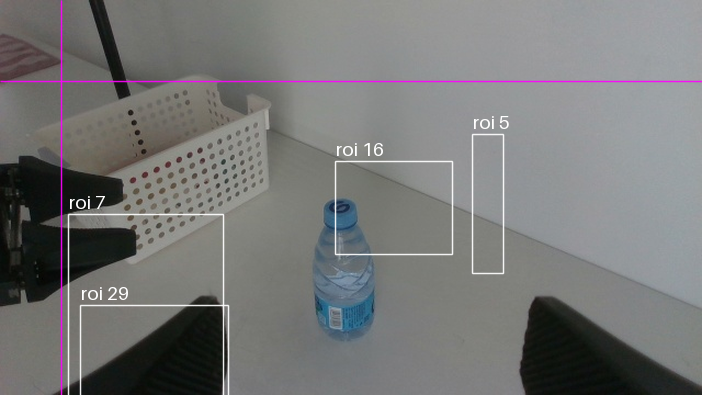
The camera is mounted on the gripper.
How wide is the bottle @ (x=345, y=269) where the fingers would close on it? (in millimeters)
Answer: around 60 millimeters
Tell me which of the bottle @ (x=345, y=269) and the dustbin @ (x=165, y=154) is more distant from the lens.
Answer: the dustbin
